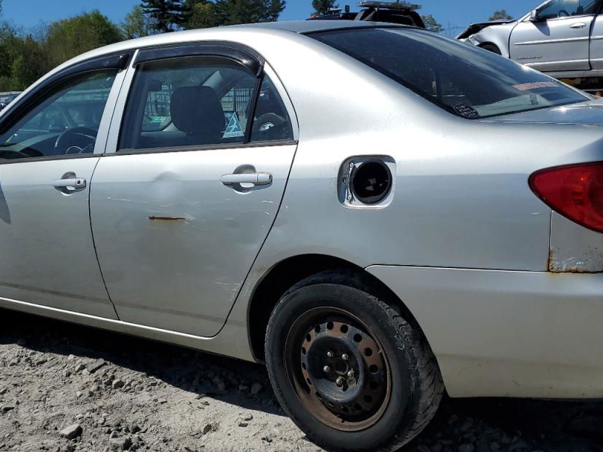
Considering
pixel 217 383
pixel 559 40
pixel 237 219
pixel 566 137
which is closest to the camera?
pixel 566 137

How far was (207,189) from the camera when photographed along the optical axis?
10.6 ft

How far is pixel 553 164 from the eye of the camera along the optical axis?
96.3 inches

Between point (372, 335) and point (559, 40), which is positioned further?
point (559, 40)

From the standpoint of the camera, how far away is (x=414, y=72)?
10.2 feet

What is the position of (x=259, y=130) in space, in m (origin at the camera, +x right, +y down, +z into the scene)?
(-0.17, -0.39, 3.21)

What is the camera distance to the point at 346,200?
2836 millimetres

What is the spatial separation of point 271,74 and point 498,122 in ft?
3.22

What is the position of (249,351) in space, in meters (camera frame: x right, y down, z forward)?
(-0.22, 0.54, 3.32)

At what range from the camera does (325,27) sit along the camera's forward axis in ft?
11.5

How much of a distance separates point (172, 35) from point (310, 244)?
4.52 feet

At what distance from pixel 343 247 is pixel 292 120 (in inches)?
23.1

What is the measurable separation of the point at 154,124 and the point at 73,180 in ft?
1.64

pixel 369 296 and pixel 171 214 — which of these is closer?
pixel 369 296

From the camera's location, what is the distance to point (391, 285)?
9.04ft

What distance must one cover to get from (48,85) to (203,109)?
1.17 meters

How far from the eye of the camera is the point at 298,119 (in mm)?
3060

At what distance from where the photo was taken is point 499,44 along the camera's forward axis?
440 inches

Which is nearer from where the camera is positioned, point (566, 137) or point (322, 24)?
point (566, 137)

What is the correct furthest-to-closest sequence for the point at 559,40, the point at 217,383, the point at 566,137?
the point at 559,40, the point at 217,383, the point at 566,137

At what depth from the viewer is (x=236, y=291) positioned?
3.22m

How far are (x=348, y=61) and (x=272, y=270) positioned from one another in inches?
34.4

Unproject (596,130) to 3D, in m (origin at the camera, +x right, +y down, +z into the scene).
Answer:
(0.94, -0.30, 2.50)
